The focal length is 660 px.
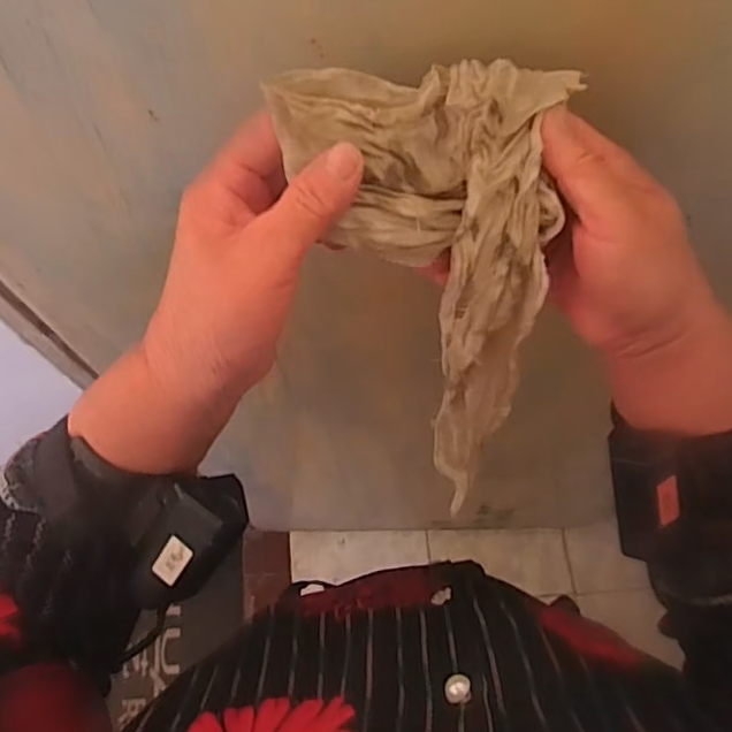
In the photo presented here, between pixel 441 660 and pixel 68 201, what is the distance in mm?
341

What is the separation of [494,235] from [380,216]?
50 mm

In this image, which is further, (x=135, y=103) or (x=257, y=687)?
(x=135, y=103)

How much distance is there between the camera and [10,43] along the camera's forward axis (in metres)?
0.308

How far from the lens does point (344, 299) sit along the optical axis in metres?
0.516

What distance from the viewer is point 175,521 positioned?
0.294 meters

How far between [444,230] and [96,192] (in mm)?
232

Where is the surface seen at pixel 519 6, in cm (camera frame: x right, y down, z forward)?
(6.8, -15.9, 29.3)

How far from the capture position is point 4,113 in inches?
13.65

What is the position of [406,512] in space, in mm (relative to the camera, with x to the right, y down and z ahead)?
(84, 301, 1353)

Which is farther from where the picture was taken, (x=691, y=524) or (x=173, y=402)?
(x=691, y=524)

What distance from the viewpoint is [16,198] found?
40.9 centimetres

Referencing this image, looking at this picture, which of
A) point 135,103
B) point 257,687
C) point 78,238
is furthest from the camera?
point 78,238

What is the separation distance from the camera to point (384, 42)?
1.016ft

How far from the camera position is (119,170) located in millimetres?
386

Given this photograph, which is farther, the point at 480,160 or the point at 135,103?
the point at 135,103

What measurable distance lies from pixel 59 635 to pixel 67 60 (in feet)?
0.902

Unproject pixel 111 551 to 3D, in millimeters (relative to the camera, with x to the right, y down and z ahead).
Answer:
(-120, 87, 310)

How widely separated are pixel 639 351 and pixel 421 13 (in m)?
0.185

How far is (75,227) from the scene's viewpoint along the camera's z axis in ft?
1.418

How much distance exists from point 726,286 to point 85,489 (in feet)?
1.649

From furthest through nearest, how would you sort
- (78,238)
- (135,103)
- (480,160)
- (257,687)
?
1. (78,238)
2. (135,103)
3. (257,687)
4. (480,160)

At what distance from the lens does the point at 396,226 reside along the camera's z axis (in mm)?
283
